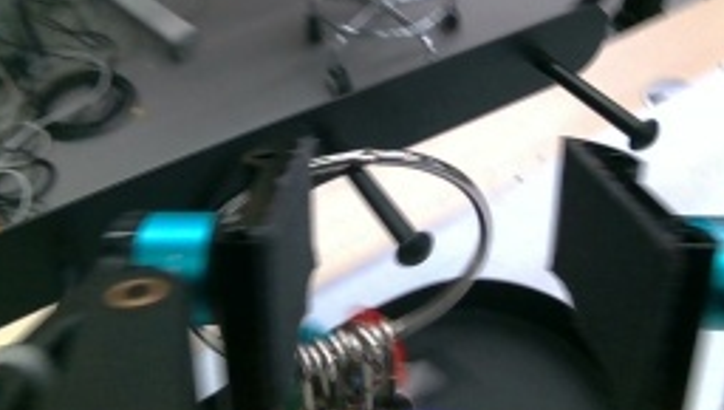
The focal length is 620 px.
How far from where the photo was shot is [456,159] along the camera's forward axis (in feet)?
1.353

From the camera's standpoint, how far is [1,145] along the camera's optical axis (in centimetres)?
130.3

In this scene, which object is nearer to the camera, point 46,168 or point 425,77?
point 425,77

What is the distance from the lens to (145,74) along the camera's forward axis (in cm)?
146.4

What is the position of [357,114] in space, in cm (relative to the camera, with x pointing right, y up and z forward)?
(-0.1, 2.3, 15.1)

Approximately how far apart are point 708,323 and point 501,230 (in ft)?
0.927

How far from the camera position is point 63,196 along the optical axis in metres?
1.239

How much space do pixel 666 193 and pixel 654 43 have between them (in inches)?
7.33

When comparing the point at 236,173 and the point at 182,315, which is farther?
the point at 236,173

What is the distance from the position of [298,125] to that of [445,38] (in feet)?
4.851

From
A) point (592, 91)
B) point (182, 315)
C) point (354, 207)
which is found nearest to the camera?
point (182, 315)

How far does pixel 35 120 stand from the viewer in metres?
1.349

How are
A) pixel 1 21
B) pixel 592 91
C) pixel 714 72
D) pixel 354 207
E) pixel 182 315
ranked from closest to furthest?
pixel 182 315
pixel 592 91
pixel 354 207
pixel 714 72
pixel 1 21

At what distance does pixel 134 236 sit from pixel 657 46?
0.514 meters

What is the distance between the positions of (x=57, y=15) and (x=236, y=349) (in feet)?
5.947

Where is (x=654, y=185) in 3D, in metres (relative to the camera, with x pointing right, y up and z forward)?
(0.183, 0.013, 0.379)

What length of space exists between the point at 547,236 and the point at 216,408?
7.92 inches

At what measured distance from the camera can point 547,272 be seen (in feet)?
1.116

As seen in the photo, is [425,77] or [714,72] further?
[714,72]

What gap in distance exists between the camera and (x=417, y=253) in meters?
0.128

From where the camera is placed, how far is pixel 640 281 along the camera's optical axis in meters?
0.082

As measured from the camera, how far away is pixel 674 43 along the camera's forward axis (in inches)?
19.50

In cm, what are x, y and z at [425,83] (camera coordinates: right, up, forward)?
(1.6, 3.1, 15.6)
